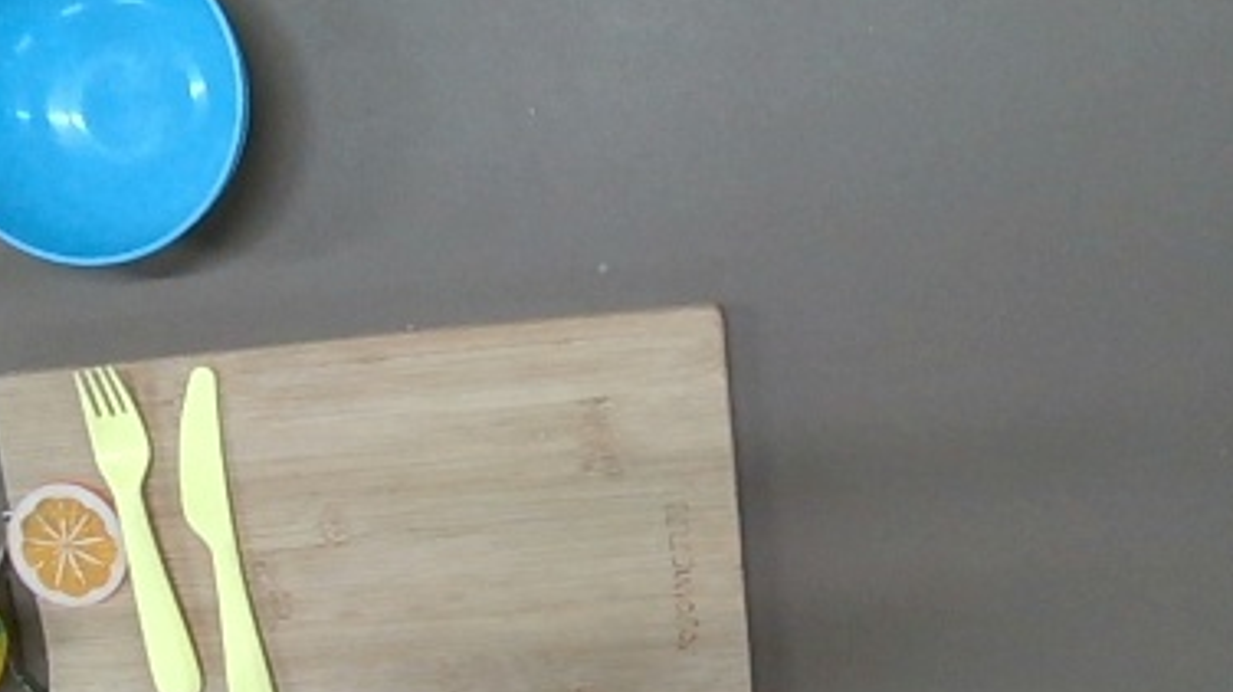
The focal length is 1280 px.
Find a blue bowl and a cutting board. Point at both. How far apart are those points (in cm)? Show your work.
Blue bowl: at (77, 67), depth ≈ 53.8 cm
Cutting board: at (486, 513), depth ≈ 56.8 cm
Difference in the image plane ≈ 25.7 cm
Depth difference = 56.8 − 53.8 = 3.0 cm
Distance = √(difference in the image plane² + depth difference²) = √(25.7² + 3.0²) = 25.9 cm
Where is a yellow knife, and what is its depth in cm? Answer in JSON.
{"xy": [201, 464], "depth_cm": 57.1}
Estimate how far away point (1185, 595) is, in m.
0.56
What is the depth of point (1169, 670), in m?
0.57
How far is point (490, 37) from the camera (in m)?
0.54
